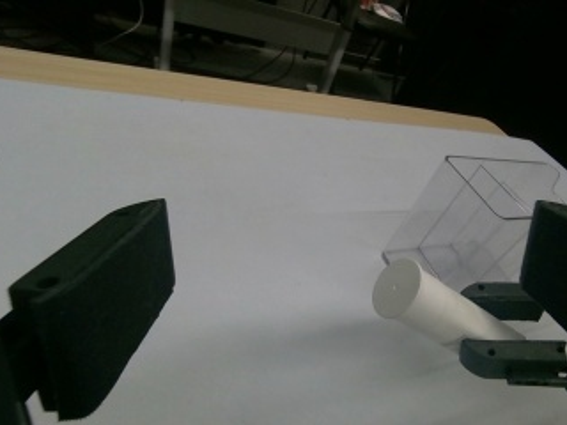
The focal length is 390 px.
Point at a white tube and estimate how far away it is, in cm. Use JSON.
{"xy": [415, 300], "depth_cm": 14.9}
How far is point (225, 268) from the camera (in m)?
0.26
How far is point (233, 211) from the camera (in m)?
0.30
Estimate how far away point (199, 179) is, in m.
0.31
